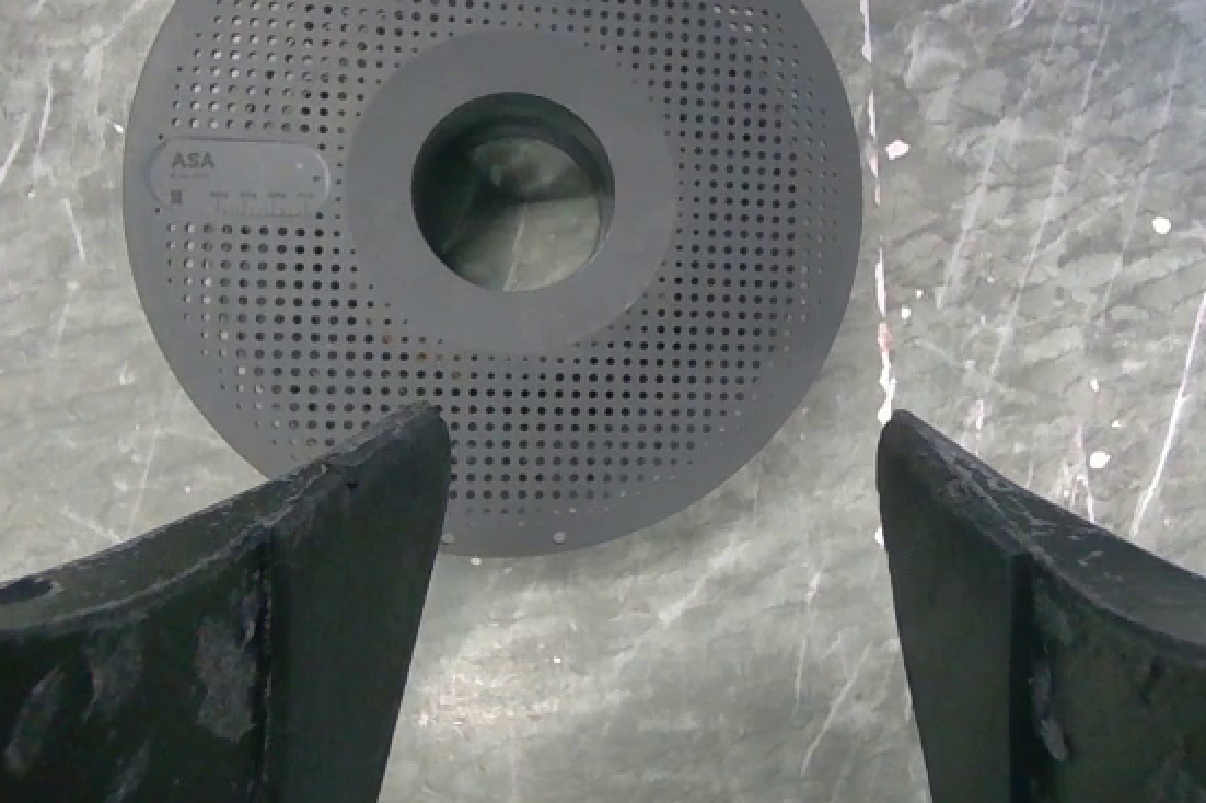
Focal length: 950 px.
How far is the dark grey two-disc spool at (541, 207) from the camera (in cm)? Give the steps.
Actual size ≈ 19.8 cm
Edge pixels: (153, 46), (834, 328)
Size in the image = √((834 − 153)² + (328 − 46)²) = 737 px
Distance = focal length × actual size ÷ size in the image = 950 × 19.8 ÷ 737 = 25.5 cm
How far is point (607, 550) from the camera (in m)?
0.328
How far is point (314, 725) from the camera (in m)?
0.098
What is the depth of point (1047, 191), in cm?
36.0
